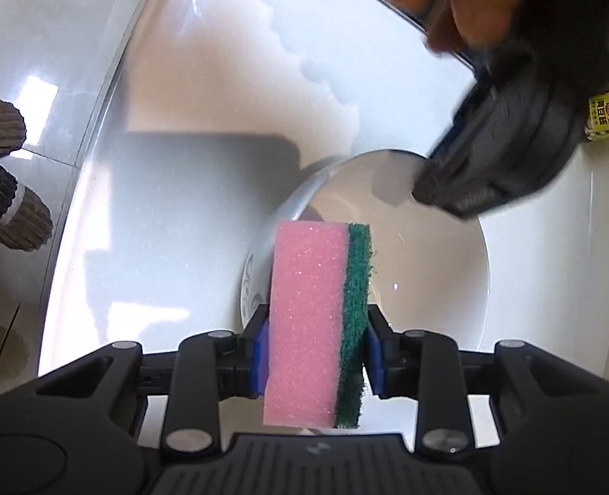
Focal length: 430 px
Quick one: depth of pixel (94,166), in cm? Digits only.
20.0

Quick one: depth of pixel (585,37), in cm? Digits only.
8.6

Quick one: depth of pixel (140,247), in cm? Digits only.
21.4

